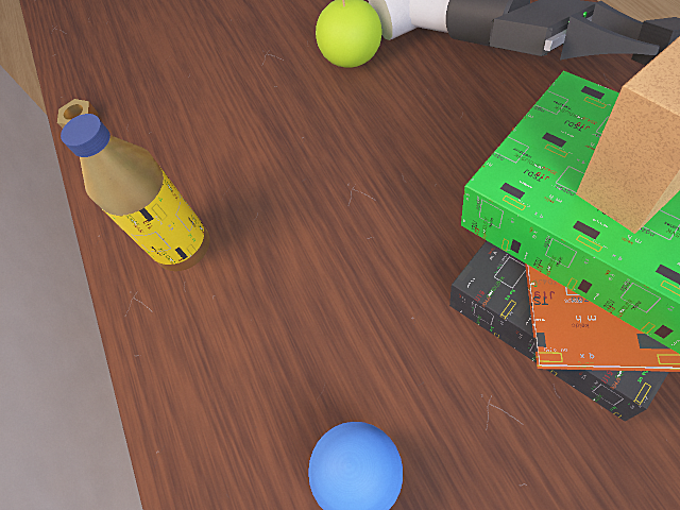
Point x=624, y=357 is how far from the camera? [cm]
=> 34.6cm
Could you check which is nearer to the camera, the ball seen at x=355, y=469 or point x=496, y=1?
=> The ball seen at x=355, y=469
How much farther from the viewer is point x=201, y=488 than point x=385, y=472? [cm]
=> 6.9cm
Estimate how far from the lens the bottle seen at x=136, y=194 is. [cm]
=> 40.1cm
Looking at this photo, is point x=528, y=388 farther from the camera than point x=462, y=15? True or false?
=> False
